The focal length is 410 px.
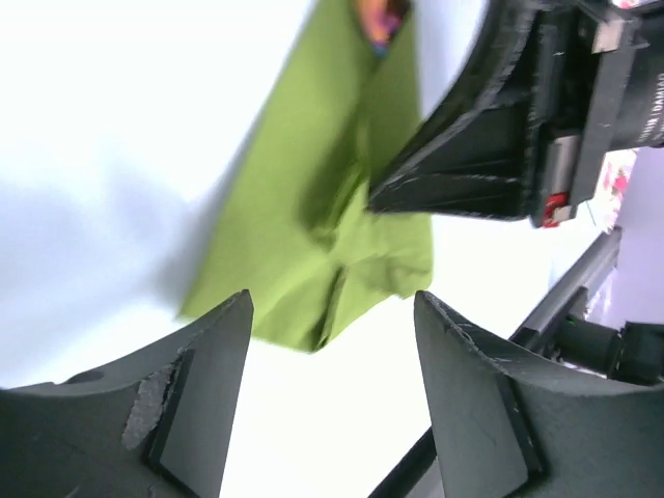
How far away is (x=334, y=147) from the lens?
20.7 centimetres

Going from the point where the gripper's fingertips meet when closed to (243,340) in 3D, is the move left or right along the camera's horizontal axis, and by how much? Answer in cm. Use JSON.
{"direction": "left", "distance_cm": 2.9}

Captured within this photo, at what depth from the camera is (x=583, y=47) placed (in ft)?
0.482

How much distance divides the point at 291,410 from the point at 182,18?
186mm

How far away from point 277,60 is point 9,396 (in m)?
0.157

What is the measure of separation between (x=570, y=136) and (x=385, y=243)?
110mm

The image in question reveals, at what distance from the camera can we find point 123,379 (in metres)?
0.071

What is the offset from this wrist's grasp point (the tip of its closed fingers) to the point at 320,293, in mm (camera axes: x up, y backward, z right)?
(-7, -61, -5)

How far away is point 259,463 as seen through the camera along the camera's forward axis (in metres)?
0.208

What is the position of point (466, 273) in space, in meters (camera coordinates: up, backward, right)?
(-0.023, -0.339, 0.111)

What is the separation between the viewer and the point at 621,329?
20.12 inches

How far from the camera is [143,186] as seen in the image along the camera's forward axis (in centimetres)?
13.9

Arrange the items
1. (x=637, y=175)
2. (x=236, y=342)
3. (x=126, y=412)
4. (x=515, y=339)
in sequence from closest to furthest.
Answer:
(x=126, y=412), (x=236, y=342), (x=515, y=339), (x=637, y=175)

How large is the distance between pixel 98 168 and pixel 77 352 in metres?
0.062

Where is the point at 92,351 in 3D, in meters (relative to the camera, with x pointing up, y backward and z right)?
(-0.036, -0.138, -0.083)

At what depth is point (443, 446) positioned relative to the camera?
4.32 inches

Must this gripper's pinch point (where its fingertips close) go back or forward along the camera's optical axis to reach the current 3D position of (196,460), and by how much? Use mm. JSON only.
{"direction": "back", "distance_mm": 58}

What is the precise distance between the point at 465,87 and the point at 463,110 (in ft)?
0.043

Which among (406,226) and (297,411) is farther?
(406,226)

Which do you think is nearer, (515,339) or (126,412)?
(126,412)

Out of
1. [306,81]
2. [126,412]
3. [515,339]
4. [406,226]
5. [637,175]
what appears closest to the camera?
[126,412]

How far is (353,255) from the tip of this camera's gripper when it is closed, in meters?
0.073

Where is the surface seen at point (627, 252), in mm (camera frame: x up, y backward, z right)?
(-13, -743, 545)

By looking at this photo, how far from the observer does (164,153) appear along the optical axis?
142 millimetres

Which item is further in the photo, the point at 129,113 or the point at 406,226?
the point at 406,226

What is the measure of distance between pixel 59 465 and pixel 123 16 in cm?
12.8

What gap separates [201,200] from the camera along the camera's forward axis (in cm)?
15.5
